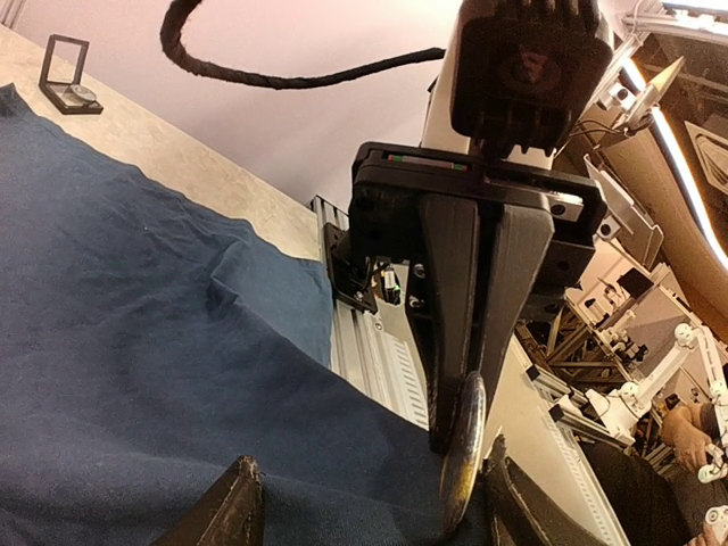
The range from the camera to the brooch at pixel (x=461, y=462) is 88 mm.
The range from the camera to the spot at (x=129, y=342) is 235 mm.
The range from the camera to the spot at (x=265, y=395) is 276 mm.
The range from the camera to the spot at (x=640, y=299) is 2967 mm.
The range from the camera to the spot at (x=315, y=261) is 515 mm.
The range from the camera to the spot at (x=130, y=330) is 243 mm.
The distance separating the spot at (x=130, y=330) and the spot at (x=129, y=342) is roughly 12 mm.
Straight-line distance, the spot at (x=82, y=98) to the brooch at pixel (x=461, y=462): 568 mm.
